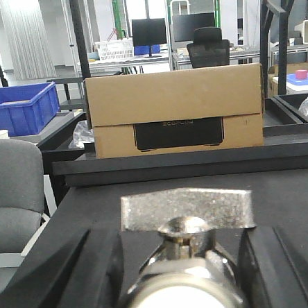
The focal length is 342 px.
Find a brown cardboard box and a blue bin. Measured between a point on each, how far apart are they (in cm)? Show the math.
Brown cardboard box: pixel (175, 108), depth ≈ 89.1 cm
Blue bin: pixel (13, 111), depth ≈ 143.2 cm
Gap in the image plane ≈ 67.7 cm
Depth gap = 143.2 - 89.1 = 54.1 cm
Straight-line distance = sqrt(gap in the image plane^2 + depth gap^2) = sqrt(67.7^2 + 54.1^2) = 86.7 cm
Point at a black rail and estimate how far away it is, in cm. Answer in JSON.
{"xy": [238, 155], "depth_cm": 91.1}
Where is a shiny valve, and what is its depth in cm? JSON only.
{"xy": [187, 211], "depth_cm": 10.5}
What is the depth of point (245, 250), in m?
0.101
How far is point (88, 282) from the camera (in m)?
0.084
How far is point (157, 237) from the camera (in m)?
0.687
